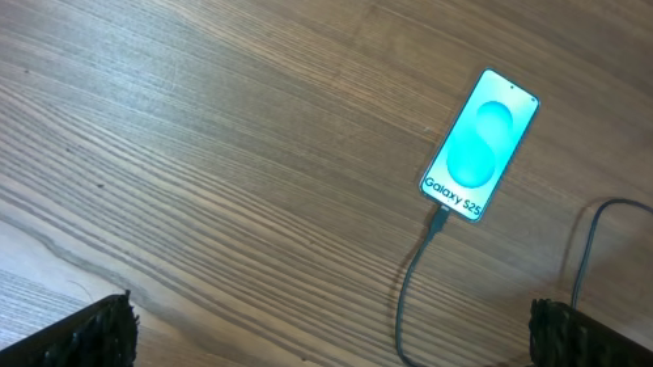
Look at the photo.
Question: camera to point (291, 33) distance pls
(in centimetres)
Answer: approx. 41.4 centimetres

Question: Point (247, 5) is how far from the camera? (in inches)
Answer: approx. 16.2 inches

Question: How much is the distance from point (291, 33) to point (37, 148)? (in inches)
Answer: approx. 10.1 inches

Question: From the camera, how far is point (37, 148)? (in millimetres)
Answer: approx. 391 millimetres

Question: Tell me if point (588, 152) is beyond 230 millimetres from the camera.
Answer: yes

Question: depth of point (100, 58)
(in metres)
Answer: approx. 0.397 metres

